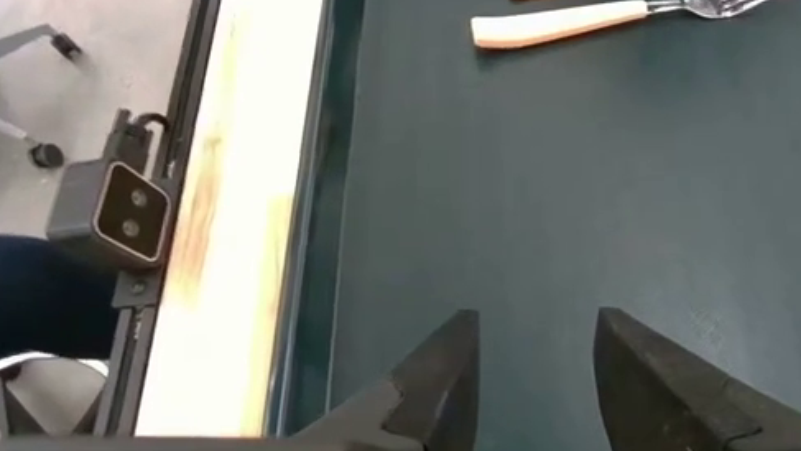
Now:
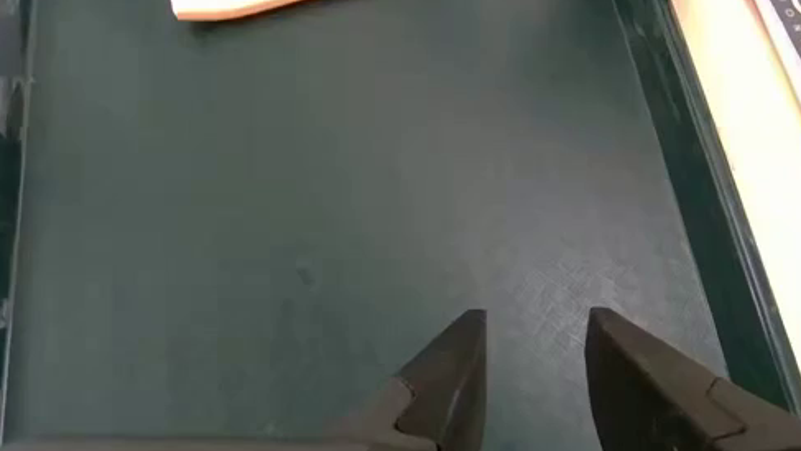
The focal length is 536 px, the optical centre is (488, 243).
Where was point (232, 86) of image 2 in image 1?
[517, 101]
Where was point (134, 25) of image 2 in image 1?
[436, 52]
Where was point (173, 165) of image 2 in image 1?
[470, 162]
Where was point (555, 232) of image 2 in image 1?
out of view
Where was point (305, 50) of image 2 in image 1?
[578, 75]
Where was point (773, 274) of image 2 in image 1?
out of view
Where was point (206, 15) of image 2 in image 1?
[498, 43]
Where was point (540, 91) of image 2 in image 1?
[795, 116]
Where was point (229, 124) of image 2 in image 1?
[515, 131]
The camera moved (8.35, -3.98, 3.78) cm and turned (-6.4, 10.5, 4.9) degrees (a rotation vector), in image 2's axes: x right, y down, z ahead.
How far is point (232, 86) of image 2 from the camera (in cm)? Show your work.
Match in image 1: (517, 101)
Lens distortion: small
Without the rotation = (517, 101) rotated by (6.4, -10.5, -4.9) degrees = (402, 35)
Disparity in x = 402 - 232 = 170 px
Pixels from centre = 402 - 488 = -86 px
Depth = (focal length × move right - pixels from centre × move ahead) / disparity = (536 × 8.35 - (-86) × 3.78) / 170 = (4475.6 - (-325.08)) / 170 = 4800.68 / 170 = 28.2 cm
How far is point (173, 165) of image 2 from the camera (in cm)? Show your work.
Match in image 1: (470, 162)
Lens distortion: small
Without the rotation = (470, 162) rotated by (6.4, -10.5, -4.9) degrees = (358, 103)
Disparity in x = 358 - 173 = 185 px
Pixels from centre = 358 - 488 = -130 px
Depth = (focal length × move right - pixels from centre × move ahead) / disparity = (536 × 8.35 - (-130) × 3.78) / 185 = (4475.6 - (-491.4)) / 185 = 4967 / 185 = 26.8 cm
